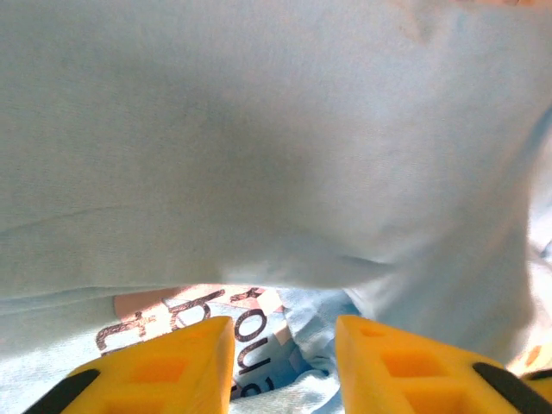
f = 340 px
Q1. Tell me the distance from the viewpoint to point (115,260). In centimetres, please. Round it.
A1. 9 cm.

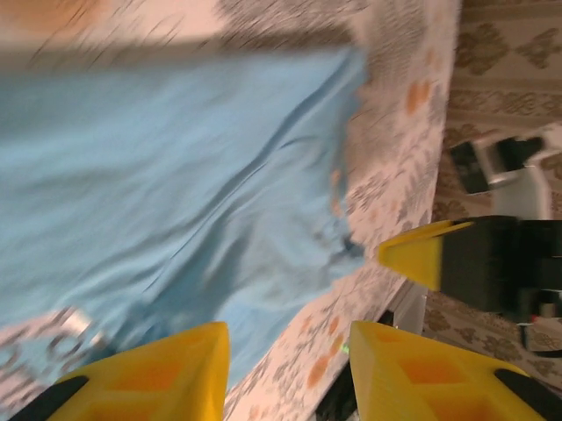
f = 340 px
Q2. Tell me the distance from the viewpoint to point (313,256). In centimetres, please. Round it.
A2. 27 cm.

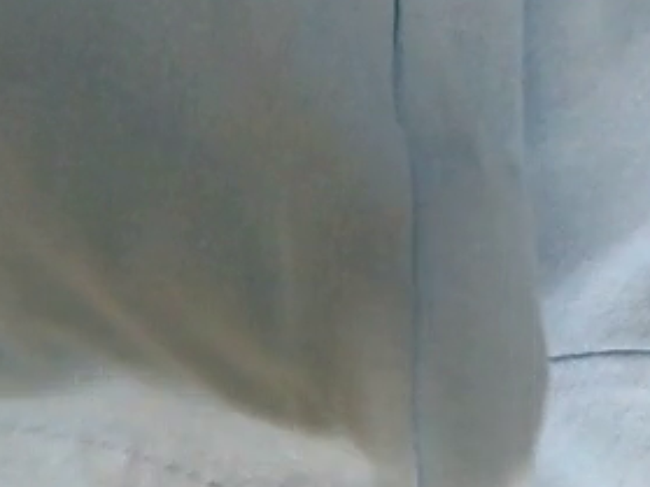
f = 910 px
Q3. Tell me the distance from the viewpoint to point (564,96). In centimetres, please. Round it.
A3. 11 cm.

